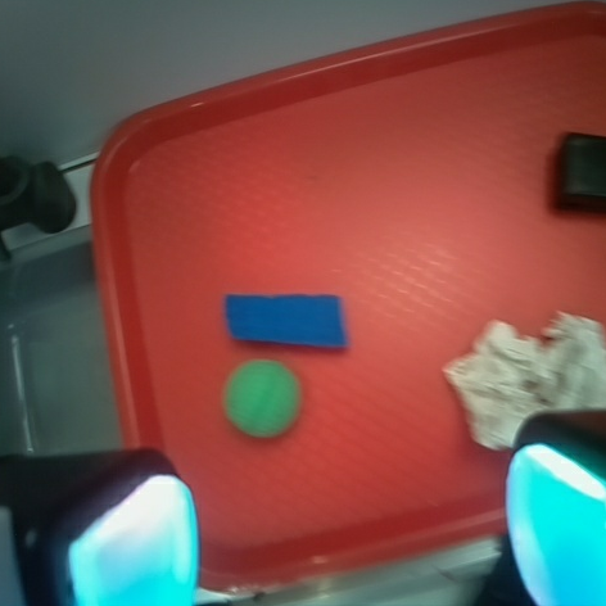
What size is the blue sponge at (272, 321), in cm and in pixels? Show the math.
Real span: about 6.8 cm
Edges: (227, 321), (342, 321)
Apparent span = 342 - 227 = 115 px
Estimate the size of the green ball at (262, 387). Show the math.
Real span: about 4.0 cm
Edges: (262, 360), (262, 437)
Apparent span = 437 - 360 = 77 px
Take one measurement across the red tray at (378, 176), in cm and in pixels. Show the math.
Real span: about 30.7 cm
Edges: (373, 46), (498, 532)
Apparent span = sqrt((498 - 373)^2 + (532 - 46)^2) = 502 px
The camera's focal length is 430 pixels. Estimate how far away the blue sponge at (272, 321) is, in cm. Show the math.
Depth = focal length * real span / apparent span = 430 * 6.8 / 115 = 25.4 cm
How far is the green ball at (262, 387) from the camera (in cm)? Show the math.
Depth = focal length * real span / apparent span = 430 * 4.0 / 77 = 22.3 cm
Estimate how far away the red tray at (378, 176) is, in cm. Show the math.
Depth = focal length * real span / apparent span = 430 * 30.7 / 502 = 26.3 cm
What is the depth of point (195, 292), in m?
0.264
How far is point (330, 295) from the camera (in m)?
0.249
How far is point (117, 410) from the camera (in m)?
0.256
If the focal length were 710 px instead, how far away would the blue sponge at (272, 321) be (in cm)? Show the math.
Depth = focal length * real span / apparent span = 710 * 6.8 / 115 = 42.0 cm
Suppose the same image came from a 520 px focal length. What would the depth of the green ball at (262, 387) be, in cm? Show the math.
Depth = focal length * real span / apparent span = 520 * 4.0 / 77 = 27.0 cm
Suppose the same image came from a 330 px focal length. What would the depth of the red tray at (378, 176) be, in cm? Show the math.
Depth = focal length * real span / apparent span = 330 * 30.7 / 502 = 20.2 cm
